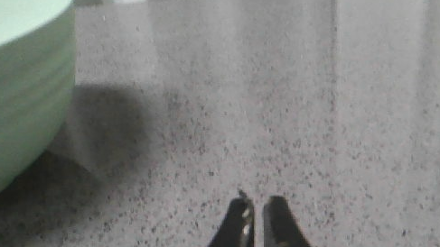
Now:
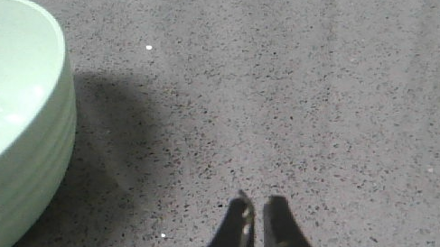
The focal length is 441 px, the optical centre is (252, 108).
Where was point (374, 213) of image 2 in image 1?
[370, 176]
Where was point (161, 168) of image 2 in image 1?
[154, 148]
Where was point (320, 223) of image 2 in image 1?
[314, 185]
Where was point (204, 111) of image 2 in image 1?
[201, 107]
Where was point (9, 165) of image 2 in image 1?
[3, 66]
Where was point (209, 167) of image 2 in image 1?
[202, 146]
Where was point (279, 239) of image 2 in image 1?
on the gripper
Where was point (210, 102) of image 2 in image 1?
[207, 101]
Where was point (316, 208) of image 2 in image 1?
[310, 174]
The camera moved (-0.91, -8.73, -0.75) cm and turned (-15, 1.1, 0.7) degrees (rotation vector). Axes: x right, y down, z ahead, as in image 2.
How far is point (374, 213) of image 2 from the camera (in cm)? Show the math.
Same point in image 1: (370, 176)
Lens distortion: small
Corrected for the turn = (370, 176) rotated by (15, -1.1, -0.7) degrees = (360, 58)
Disparity in y = 58 - 213 = -155 px
Pixels from centre = 58 - 108 = -50 px
Depth = (focal length · move down - pixels from centre · move ahead) / disparity = (441 · (-8.73) - (-50) · (-0.75)) / (-155) = (-3849.93 - 37.5) / (-155) = -3887.43 / (-155) = 25.1 cm
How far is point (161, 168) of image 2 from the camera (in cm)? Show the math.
Same point in image 1: (154, 148)
Lens distortion: small
Corrected for the turn = (154, 148) rotated by (15, -1.1, -0.7) degrees = (144, 33)
Disparity in y = 33 - 168 = -135 px
Pixels from centre = 33 - 108 = -75 px
Depth = (focal length · move down - pixels from centre · move ahead) / disparity = (441 · (-8.73) - (-75) · (-0.75)) / (-135) = (-3849.93 - 56.25) / (-135) = -3906.18 / (-135) = 28.9 cm
